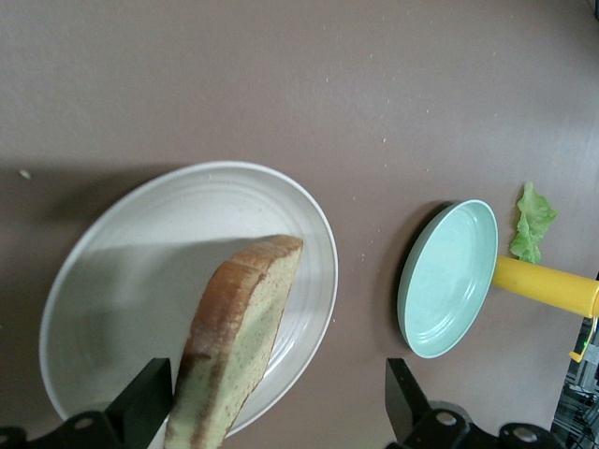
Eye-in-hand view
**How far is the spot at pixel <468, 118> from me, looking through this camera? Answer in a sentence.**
The camera sees the spot at pixel <468, 118> at a depth of 425 millimeters.

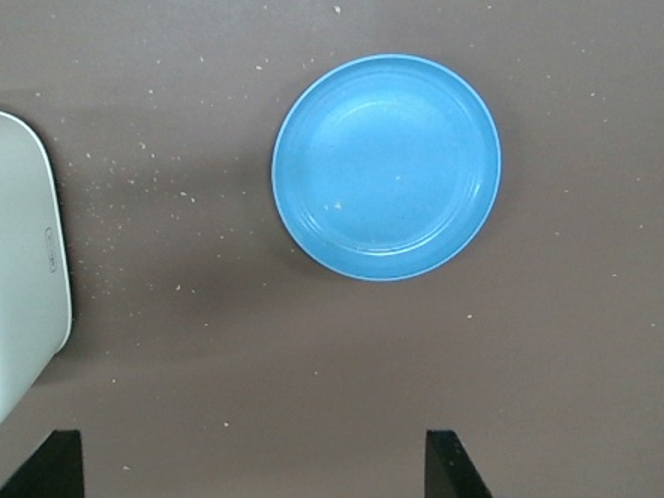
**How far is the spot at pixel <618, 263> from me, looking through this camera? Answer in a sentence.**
The camera sees the spot at pixel <618, 263> at a depth of 585 millimeters.

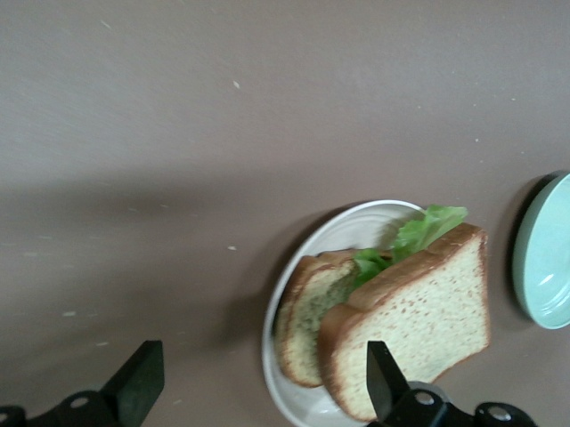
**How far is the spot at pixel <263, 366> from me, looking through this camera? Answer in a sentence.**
The camera sees the spot at pixel <263, 366> at a depth of 271 millimeters.

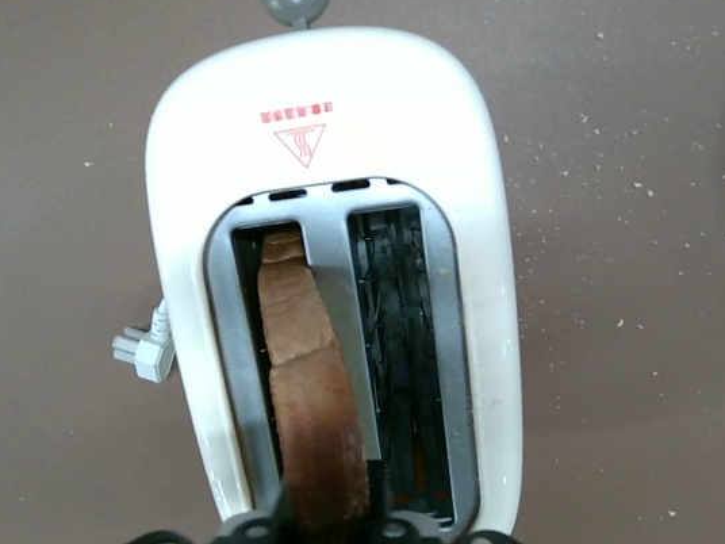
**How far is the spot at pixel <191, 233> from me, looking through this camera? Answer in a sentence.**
The camera sees the spot at pixel <191, 233> at a depth of 181 millimeters.

